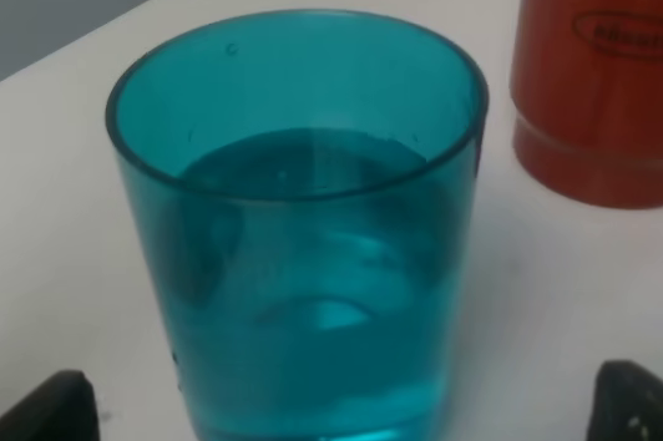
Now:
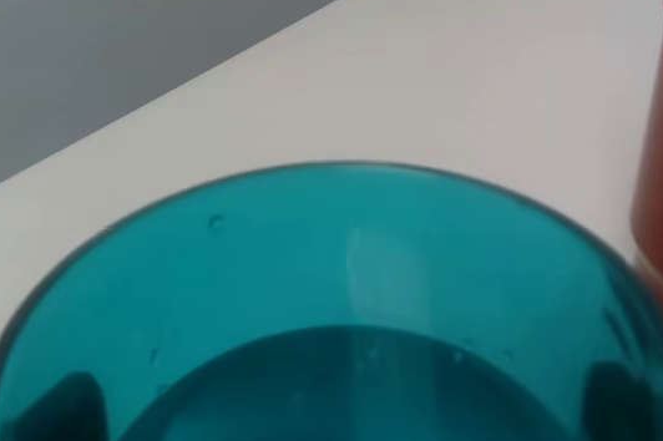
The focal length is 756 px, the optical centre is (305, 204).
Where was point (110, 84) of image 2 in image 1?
[79, 2]
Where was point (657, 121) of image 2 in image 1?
[524, 3]
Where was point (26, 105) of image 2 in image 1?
[5, 21]
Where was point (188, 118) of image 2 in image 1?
[157, 26]
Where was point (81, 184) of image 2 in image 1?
[70, 79]
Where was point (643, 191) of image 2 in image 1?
[517, 60]
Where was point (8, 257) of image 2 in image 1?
[17, 134]
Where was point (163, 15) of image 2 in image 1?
out of view
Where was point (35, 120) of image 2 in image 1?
[13, 35]
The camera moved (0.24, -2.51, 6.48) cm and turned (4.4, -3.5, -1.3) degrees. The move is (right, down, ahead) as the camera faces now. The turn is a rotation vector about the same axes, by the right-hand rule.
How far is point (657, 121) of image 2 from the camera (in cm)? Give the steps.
Match in image 1: (524, 3)
Lens distortion: small
Without the rotation = (524, 3) rotated by (-4.4, 3.5, 1.3) degrees = (575, 66)
Parallax in x = 575 - 657 = -82 px
Pixels from centre = 575 - 305 = 270 px
Depth = (focal length * move right - pixels from centre * move ahead) / parallax = (756 * 0.24 - 270 * 6.48) / (-82) = (181.44 - 1749.6) / (-82) = -1568.16 / (-82) = 19.1 cm
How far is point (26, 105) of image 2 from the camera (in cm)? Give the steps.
Match in image 1: (5, 21)
Lens distortion: small
Without the rotation = (5, 21) rotated by (-4.4, 3.5, 1.3) degrees = (65, 79)
Parallax in x = 65 - 26 = 39 px
Pixels from centre = 65 - 305 = -240 px
Depth = (focal length * move right - pixels from centre * move ahead) / parallax = (756 * 0.24 - (-240) * 6.48) / 39 = (181.44 - (-1555.2)) / 39 = 1736.64 / 39 = 44.5 cm
